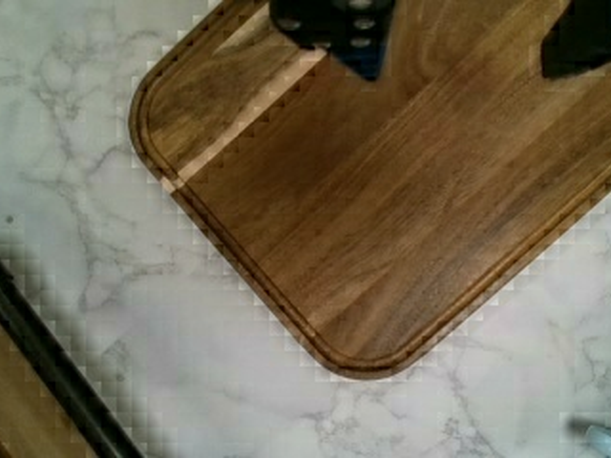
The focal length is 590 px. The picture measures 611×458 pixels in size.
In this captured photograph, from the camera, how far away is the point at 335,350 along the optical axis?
0.440m

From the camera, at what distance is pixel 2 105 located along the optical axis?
51.6cm

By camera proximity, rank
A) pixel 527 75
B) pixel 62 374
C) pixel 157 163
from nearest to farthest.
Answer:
pixel 62 374
pixel 527 75
pixel 157 163

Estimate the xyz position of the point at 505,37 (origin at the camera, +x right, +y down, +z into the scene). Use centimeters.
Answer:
(15.1, -14.6, 43.7)

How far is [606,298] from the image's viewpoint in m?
0.425

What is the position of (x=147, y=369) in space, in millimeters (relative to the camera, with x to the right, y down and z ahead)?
(-124, 111, 479)

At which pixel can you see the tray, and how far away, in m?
(411, 201), 0.440 m

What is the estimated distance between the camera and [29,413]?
16.87 inches

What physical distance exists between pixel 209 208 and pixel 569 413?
31.3 cm

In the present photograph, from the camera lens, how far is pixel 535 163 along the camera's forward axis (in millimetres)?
429

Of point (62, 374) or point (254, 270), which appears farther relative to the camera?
point (254, 270)

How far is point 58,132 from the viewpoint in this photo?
505 millimetres

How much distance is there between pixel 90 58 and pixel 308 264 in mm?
252

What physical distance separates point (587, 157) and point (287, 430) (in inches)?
12.03

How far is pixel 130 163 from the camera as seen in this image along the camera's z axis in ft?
1.609

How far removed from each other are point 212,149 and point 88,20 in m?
0.159

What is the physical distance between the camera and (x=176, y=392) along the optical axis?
0.473 meters

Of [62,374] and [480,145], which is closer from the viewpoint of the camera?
[62,374]

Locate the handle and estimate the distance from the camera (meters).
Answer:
(39, 348), 0.399 meters
